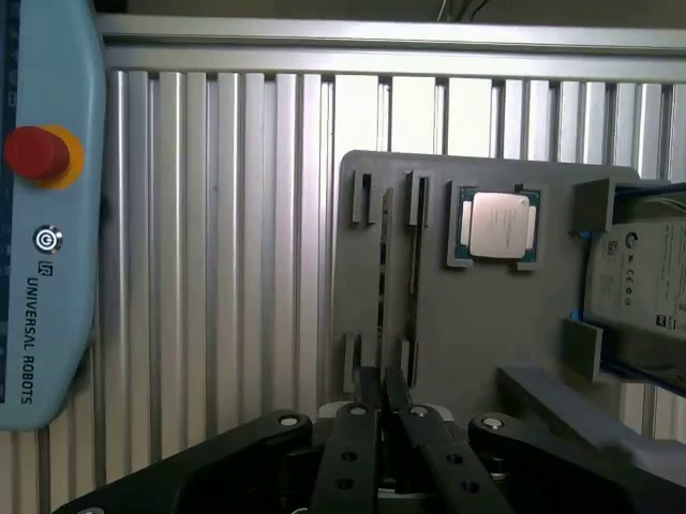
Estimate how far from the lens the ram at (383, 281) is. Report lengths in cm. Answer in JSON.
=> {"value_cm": 28.7}
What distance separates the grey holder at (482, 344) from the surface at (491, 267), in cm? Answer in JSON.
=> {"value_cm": 5.4}
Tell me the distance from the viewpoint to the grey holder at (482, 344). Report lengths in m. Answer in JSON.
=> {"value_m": 0.292}
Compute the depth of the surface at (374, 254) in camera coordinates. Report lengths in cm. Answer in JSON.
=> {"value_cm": 28.8}
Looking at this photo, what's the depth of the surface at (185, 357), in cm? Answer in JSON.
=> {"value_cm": 29.8}
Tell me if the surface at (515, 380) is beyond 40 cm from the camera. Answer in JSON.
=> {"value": false}
